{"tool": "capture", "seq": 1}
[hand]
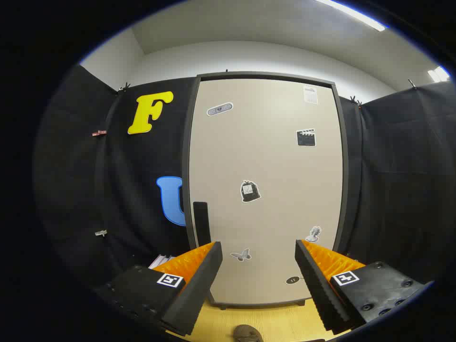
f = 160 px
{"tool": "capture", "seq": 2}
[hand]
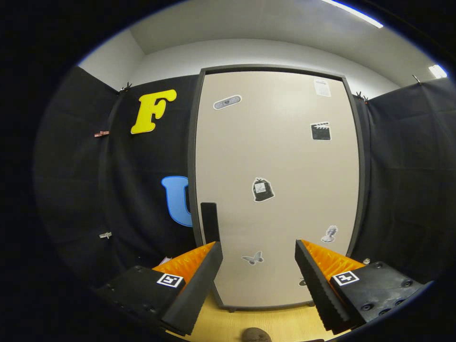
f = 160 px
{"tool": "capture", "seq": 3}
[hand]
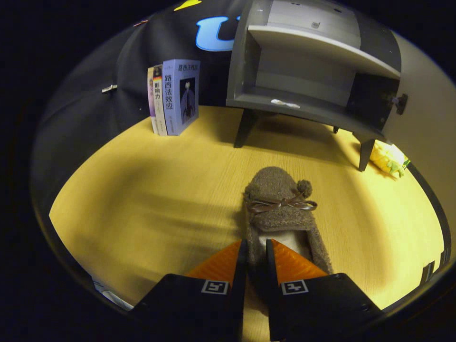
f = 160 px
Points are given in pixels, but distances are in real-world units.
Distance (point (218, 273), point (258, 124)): 476 mm
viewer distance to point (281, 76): 422 mm
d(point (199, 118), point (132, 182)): 355 mm
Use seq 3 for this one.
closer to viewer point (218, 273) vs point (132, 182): point (218, 273)
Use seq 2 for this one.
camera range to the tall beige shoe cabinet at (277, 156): 264 mm
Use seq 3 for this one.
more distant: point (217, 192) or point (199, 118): point (199, 118)
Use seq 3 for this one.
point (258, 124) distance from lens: 475 mm
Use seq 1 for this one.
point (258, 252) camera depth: 294 mm
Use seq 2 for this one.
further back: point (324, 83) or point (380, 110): point (380, 110)
